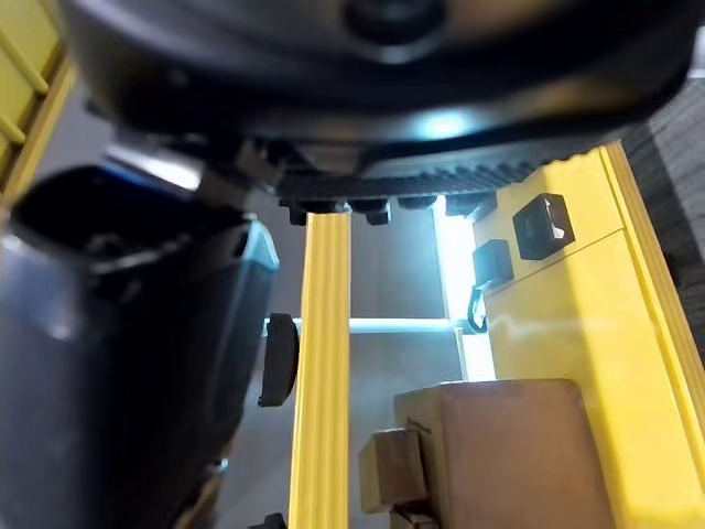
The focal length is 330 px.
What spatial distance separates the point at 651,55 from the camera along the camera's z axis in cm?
4.3

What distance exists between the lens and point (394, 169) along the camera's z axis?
61 millimetres

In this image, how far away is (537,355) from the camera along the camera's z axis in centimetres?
72.4

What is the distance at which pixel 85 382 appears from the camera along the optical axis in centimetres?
4.1

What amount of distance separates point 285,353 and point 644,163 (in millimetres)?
852

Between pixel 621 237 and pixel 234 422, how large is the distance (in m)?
0.69

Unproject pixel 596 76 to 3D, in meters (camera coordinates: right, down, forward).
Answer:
(0.031, -0.026, 0.043)

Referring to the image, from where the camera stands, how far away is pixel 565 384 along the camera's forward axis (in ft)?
2.08

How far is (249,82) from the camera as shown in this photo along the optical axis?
44mm

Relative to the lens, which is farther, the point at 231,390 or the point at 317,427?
the point at 317,427

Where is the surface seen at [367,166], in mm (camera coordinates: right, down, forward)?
(1, -20, 62)

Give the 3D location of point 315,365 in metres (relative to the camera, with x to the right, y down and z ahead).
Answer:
(-0.044, 0.094, 0.336)

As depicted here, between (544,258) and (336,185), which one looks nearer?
(336,185)

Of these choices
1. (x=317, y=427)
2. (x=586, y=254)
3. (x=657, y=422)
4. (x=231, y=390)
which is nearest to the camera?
(x=231, y=390)

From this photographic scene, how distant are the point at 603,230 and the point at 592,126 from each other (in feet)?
2.23

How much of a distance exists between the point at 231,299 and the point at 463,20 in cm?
5.4

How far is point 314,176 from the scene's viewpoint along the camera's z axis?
0.214 feet

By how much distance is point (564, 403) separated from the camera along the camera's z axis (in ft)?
2.02

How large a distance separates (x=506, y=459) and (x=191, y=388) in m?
0.63

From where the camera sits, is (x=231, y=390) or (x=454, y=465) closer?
(x=231, y=390)

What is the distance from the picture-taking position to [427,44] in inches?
1.63

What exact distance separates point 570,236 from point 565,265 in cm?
5.9

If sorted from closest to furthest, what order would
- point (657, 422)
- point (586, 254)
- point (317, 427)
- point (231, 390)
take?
point (231, 390) → point (317, 427) → point (657, 422) → point (586, 254)
